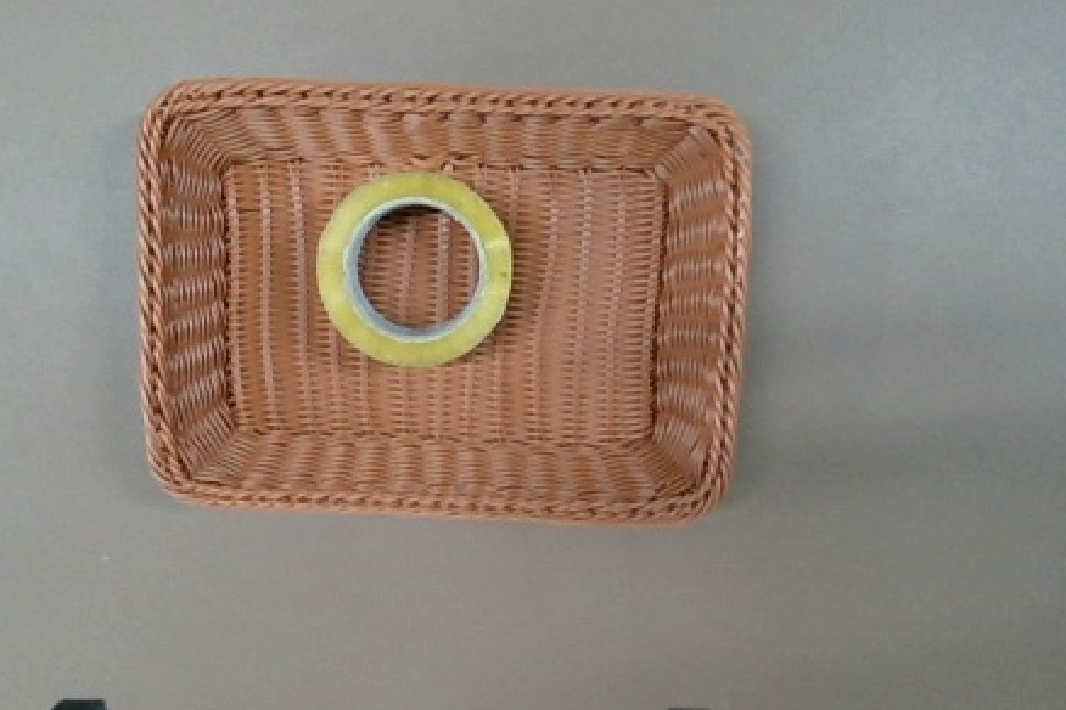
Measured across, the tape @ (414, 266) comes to 11.0cm.
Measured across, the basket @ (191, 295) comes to 24.2cm.
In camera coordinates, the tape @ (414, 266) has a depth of 59.1cm.
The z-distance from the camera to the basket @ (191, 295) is 57.1cm.
